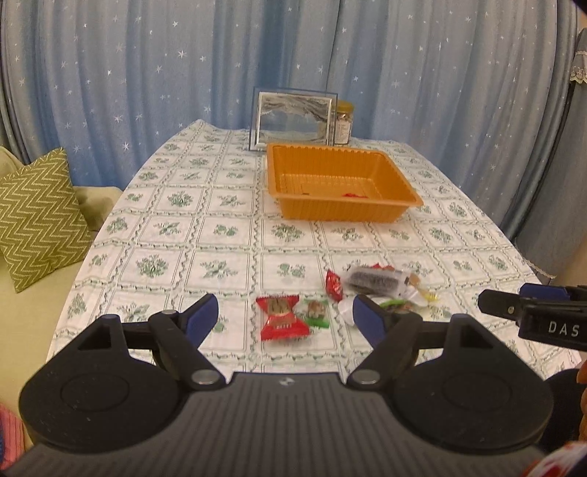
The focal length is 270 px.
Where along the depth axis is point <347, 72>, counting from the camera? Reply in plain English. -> Close to 78.6 centimeters.
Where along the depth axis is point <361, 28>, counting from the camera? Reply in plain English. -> Close to 70.0 centimeters.
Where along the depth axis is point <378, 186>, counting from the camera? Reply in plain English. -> Close to 57.6 centimeters.
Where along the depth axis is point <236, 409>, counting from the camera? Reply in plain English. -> Close to 4.9 centimeters.
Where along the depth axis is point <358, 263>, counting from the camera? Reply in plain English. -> Close to 40.0 centimeters.
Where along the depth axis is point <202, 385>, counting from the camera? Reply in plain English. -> Close to 5.7 centimeters.
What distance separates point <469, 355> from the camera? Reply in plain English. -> Its depth is about 6.0 centimeters.
